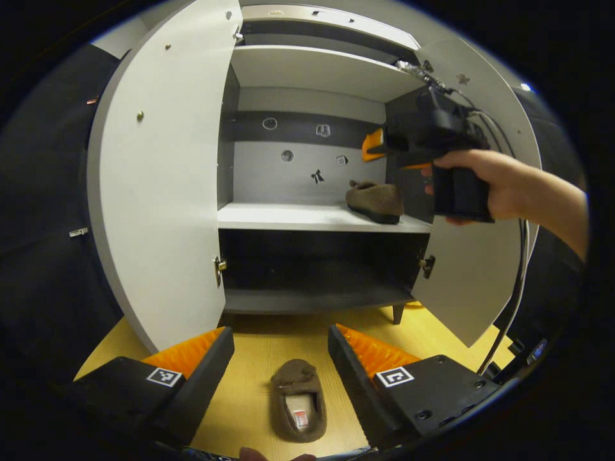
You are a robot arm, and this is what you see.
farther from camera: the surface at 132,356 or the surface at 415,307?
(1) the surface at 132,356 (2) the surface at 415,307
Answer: 2
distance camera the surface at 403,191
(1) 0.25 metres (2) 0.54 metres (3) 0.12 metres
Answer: 2
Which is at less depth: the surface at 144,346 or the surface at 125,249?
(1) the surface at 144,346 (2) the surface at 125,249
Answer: 2
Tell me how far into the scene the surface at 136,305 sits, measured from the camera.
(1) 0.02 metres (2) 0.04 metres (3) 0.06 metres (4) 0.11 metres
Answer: 4
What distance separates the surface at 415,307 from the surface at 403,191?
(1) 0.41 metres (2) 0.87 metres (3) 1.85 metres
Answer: 1
